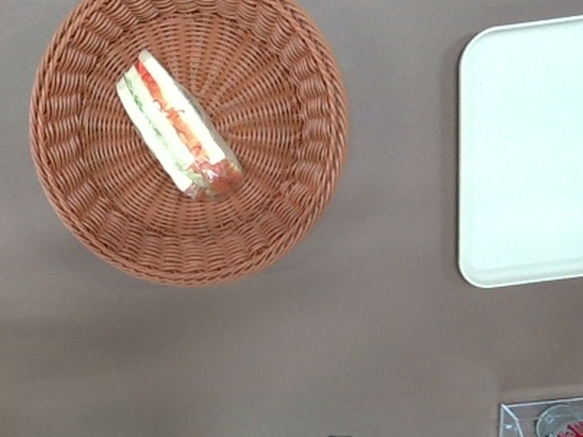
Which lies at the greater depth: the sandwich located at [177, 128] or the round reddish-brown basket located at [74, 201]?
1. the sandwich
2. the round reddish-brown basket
2
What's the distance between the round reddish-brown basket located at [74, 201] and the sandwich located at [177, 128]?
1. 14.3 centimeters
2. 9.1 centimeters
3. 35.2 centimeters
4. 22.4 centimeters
1
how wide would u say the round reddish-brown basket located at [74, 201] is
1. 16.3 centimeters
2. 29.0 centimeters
2
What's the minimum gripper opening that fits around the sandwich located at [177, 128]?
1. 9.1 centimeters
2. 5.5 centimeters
2
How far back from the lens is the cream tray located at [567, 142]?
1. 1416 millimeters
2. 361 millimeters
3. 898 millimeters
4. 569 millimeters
4
